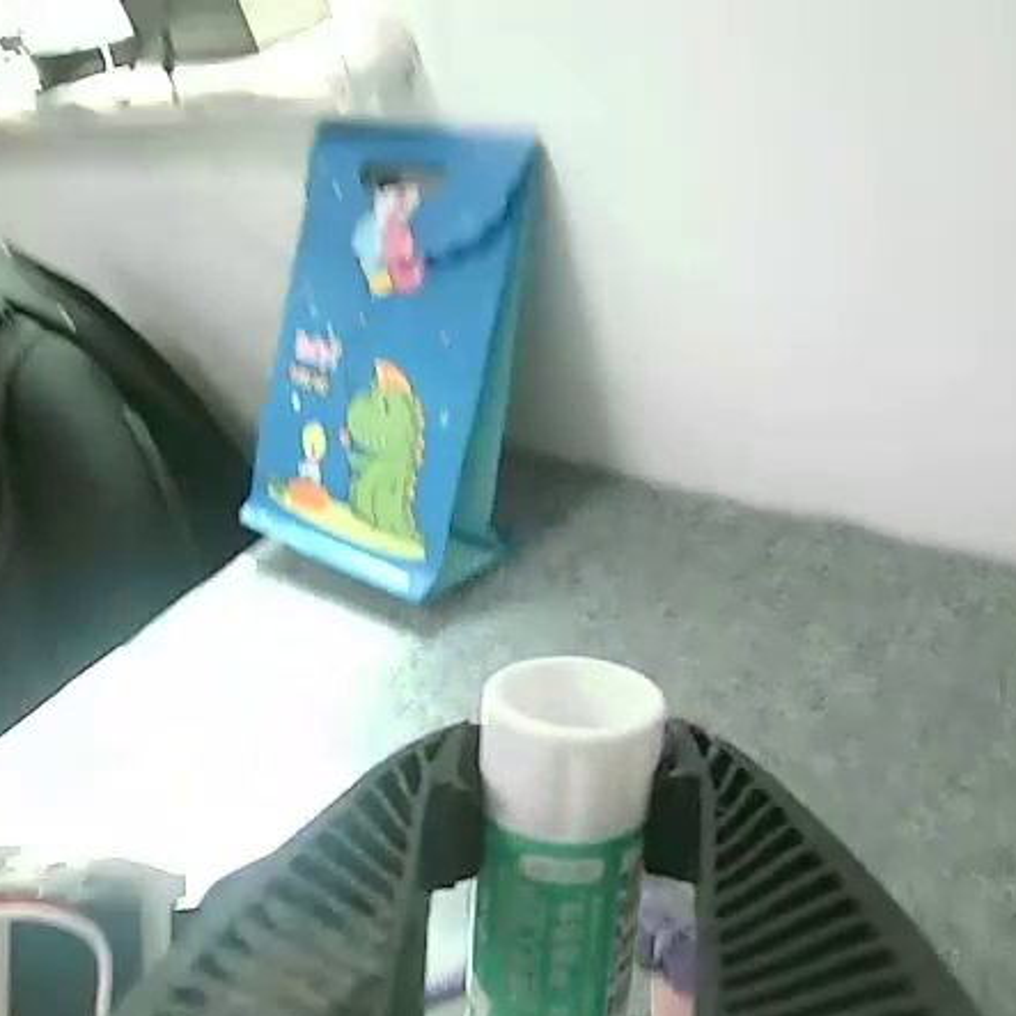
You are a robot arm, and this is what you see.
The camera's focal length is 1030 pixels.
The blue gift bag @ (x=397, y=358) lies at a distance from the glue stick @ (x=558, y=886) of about 22 in.
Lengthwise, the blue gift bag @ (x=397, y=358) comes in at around 11 in.
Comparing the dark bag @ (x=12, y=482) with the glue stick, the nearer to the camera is the glue stick.
